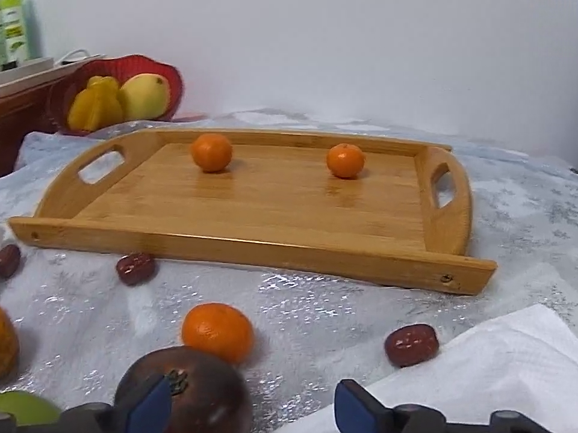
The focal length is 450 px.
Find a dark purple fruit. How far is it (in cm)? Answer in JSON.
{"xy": [211, 420], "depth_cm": 18.5}
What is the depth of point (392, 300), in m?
0.27
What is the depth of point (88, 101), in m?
0.56
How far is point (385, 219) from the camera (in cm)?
34.8
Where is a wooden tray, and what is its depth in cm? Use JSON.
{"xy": [277, 208], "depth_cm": 37.1}
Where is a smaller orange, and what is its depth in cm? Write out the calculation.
Position in the image: (344, 160)
Edges: (326, 160), (364, 160)
Apparent size = 364 − 326 = 38 px
Physical size ≈ 3.6 cm
Distance from the camera = focal length × physical size / apparent size = 450 × 3.6 / 38 = 42.6 cm
